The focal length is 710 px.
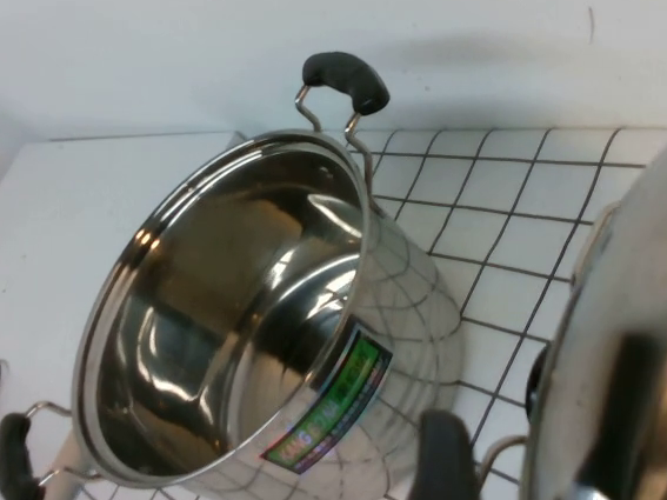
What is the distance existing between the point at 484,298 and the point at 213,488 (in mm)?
206

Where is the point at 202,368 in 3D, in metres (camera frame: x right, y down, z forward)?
(-0.095, 0.087, 0.520)

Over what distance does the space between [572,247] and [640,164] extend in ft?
0.214

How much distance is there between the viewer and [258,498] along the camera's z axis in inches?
15.53

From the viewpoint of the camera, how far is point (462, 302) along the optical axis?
0.470 m

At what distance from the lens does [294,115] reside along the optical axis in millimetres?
673

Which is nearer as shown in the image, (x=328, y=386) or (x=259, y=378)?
(x=328, y=386)

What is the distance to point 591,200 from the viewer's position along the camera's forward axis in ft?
1.480

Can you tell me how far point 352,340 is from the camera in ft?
1.146

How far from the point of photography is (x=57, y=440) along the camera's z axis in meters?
0.691

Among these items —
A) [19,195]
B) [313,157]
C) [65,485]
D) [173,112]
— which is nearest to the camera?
[313,157]

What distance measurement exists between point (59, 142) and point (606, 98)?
864 millimetres

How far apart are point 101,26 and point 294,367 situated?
0.391 m

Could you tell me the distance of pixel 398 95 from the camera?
556 mm

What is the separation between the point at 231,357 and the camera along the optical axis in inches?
21.02

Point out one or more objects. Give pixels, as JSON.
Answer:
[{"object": "lid", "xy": [651, 314]}]

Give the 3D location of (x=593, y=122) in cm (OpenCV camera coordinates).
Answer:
(17.2, -8.4, 47.7)

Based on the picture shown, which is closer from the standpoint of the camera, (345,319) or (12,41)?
(345,319)
